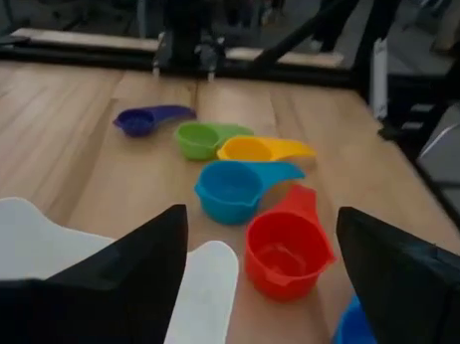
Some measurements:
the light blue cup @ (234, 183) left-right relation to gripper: left
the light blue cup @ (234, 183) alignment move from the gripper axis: 18 mm left, then 88 mm down
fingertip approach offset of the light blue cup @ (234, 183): 249 mm
